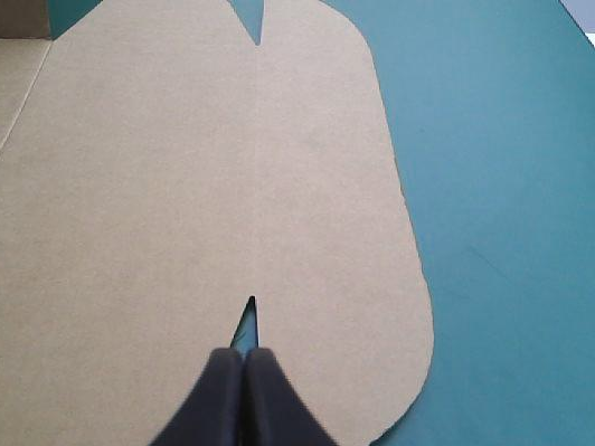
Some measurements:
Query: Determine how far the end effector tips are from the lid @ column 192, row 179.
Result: Around 26.7 centimeters
